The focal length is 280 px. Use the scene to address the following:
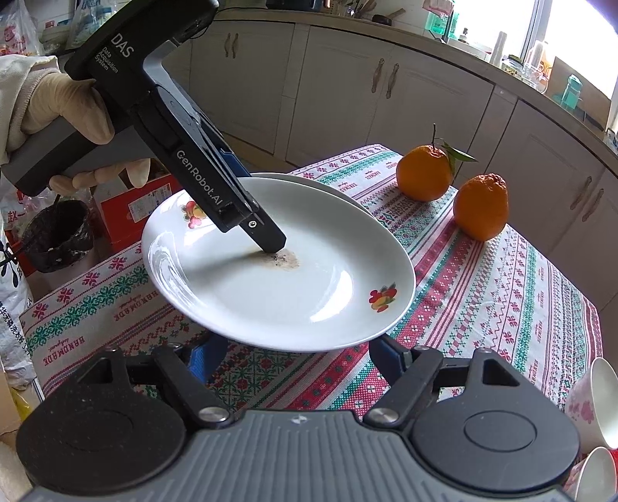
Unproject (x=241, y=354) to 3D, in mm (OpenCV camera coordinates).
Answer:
(-39, 61, 186)

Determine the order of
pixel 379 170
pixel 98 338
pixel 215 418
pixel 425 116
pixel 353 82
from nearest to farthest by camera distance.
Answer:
pixel 215 418 < pixel 98 338 < pixel 379 170 < pixel 425 116 < pixel 353 82

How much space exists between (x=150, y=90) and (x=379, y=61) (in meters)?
1.017

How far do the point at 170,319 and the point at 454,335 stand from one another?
23.8 centimetres

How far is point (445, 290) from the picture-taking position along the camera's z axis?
0.865 ft

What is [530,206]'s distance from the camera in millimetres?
732

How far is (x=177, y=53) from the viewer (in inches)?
48.29

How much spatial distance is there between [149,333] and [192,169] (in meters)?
0.123

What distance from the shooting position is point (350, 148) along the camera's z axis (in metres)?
1.098

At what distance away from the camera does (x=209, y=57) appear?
1.247 metres

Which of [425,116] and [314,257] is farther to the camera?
[425,116]

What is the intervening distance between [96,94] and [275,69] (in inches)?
48.93

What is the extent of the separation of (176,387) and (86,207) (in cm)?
85.2

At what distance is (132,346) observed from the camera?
0.171m

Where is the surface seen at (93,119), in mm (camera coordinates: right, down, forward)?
(-116, -82, 116)

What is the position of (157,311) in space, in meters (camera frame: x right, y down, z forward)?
(-0.105, 0.035, 0.194)

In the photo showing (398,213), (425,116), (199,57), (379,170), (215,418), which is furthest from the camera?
(199,57)

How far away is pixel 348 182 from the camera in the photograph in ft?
1.211

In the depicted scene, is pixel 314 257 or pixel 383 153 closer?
pixel 314 257

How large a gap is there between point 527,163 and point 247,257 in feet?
3.214

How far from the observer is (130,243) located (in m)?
0.715

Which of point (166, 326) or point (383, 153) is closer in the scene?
point (166, 326)

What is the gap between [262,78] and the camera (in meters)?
1.149
